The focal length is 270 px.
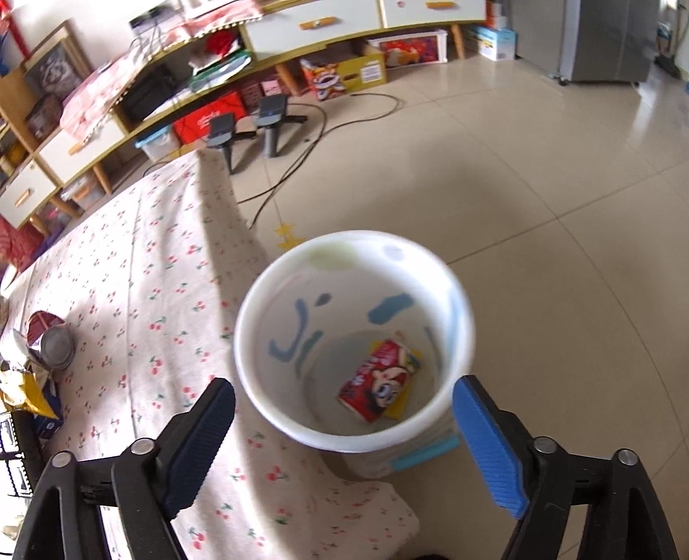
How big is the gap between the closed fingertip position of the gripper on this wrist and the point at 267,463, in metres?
0.129

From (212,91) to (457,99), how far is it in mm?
834

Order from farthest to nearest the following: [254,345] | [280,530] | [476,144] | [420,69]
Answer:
1. [420,69]
2. [476,144]
3. [254,345]
4. [280,530]

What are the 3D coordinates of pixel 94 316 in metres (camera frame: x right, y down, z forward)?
(-0.312, 0.038, 0.272)

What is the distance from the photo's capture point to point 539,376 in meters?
0.382

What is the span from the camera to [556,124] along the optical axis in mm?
648

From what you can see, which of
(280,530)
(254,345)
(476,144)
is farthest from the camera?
(476,144)

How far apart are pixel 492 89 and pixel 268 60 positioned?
2.543ft

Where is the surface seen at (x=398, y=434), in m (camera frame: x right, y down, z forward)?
(0.037, 0.101, 0.181)

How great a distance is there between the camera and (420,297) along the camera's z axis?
273 millimetres

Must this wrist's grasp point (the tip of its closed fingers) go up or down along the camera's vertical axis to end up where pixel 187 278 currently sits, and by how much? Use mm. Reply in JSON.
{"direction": "up", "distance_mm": 45}

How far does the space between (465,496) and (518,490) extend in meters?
0.395

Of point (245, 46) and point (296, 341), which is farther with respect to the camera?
point (245, 46)

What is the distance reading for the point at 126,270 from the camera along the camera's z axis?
0.950ft

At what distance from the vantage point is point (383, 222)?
58.0cm

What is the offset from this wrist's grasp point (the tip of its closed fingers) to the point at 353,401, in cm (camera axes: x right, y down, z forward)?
(0.9, 7.9, 15.2)

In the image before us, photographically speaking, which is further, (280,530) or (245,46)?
(245,46)

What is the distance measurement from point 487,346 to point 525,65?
130.9 centimetres

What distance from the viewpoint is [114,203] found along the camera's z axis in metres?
0.367

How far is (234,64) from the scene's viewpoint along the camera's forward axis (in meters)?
0.677

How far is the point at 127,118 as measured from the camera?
674 mm

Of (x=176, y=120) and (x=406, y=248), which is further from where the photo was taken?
(x=176, y=120)

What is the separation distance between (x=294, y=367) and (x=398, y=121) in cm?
74.0

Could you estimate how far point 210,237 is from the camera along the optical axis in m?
0.295

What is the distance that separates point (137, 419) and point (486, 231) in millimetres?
613

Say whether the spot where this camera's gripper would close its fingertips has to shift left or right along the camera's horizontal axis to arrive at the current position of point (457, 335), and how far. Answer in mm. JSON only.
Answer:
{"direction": "right", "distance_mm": 90}

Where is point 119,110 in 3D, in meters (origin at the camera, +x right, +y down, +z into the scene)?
(-0.733, -0.577, 0.630)
